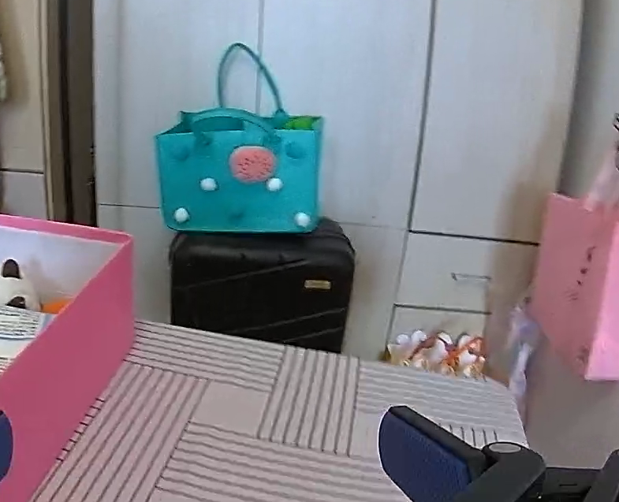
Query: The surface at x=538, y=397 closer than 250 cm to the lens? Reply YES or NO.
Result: YES.
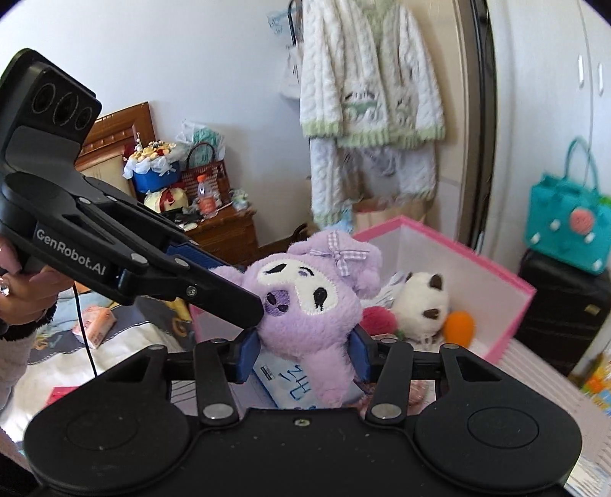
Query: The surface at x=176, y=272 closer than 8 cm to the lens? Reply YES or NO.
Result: NO.
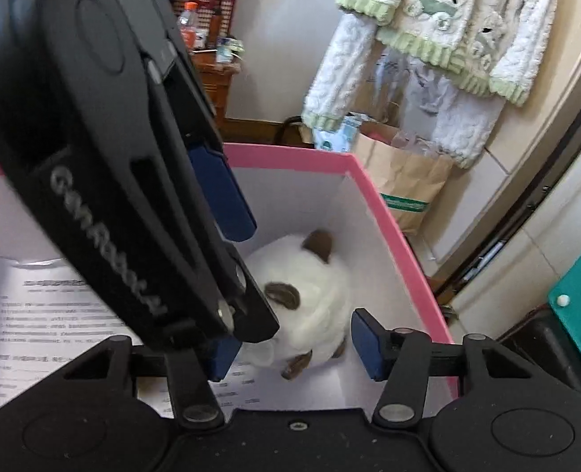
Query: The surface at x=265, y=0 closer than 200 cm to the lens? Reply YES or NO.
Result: YES.
